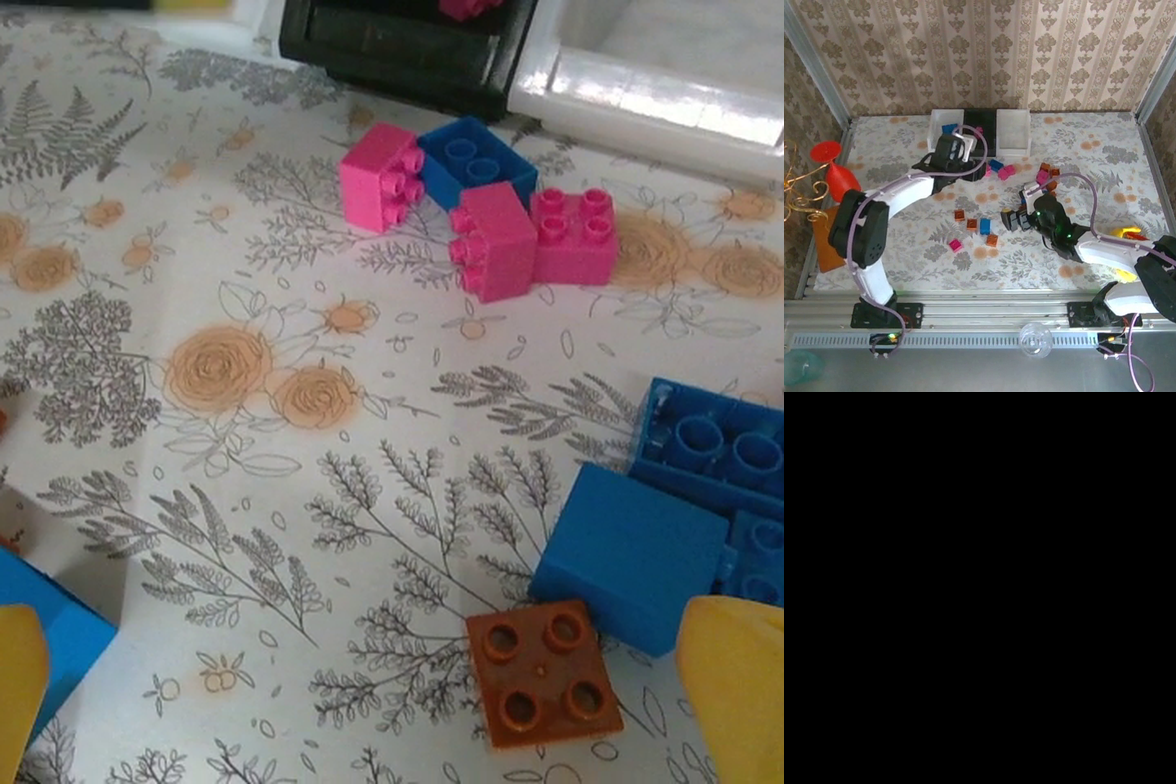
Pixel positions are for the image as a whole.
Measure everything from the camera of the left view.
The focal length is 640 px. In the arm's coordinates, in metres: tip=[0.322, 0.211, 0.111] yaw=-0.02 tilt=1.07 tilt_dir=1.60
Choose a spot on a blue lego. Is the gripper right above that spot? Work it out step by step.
Blue lego: at (636, 557)
Going straight down, the gripper lands at: (395, 733)
Offset right in the picture: about 0.063 m
Offset up in the picture: about 0.033 m
Picture right, in the arm's axes = (cos(yaw), sin(yaw)) = (cos(-0.02), sin(-0.02)) = (1.000, -0.020)
Picture up, in the arm's axes = (-sin(yaw), cos(yaw)) = (0.020, 1.000)
Move = offset right * picture right + offset up * picture up = 0.063 * (1.000, -0.020) + 0.033 * (0.020, 1.000) = (0.064, 0.032) m
Target = tip + move = (0.322, 0.211) + (0.064, 0.032) = (0.386, 0.243) m
Length of the move = sqrt(0.064^2 + 0.032^2) = 0.072 m
Lined up (within 0.02 m)? 0.072 >= 0.02, so no
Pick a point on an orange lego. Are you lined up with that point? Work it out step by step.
Orange lego: at (544, 670)
Going straight down, the gripper lands at: (395, 733)
Offset right in the picture: about 0.039 m
Offset up in the picture: about 0.010 m
Picture right, in the arm's axes = (cos(yaw), sin(yaw)) = (cos(-0.02), sin(-0.02)) = (1.000, -0.020)
Picture up, in the arm's axes = (-sin(yaw), cos(yaw)) = (0.020, 1.000)
Move = offset right * picture right + offset up * picture up = 0.039 * (1.000, -0.020) + 0.010 * (0.020, 1.000) = (0.039, 0.009) m
Target = tip + move = (0.322, 0.211) + (0.039, 0.009) = (0.361, 0.220) m
Length of the move = sqrt(0.039^2 + 0.009^2) = 0.040 m
Lined up (within 0.02 m)? 0.040 >= 0.02, so no
